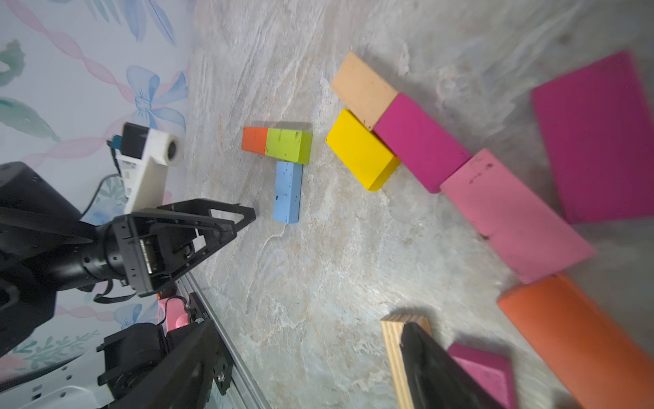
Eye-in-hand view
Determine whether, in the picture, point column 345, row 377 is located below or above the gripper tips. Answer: Point column 345, row 377 appears below the gripper tips in the picture.
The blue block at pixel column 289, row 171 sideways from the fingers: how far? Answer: That's 2.6 centimetres to the left.
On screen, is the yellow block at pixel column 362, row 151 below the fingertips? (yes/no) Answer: No.
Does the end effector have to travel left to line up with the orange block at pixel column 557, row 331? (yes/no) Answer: No
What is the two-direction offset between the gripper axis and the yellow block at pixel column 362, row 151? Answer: To line the gripper up with the yellow block at pixel column 362, row 151 in its own frame, it should move 3.7 centimetres to the right and 4.3 centimetres up.
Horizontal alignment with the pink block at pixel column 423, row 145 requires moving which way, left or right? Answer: Right.
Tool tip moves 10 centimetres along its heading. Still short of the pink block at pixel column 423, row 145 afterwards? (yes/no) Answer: No
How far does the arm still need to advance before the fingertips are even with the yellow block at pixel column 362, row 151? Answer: The yellow block at pixel column 362, row 151: 11.3 centimetres.
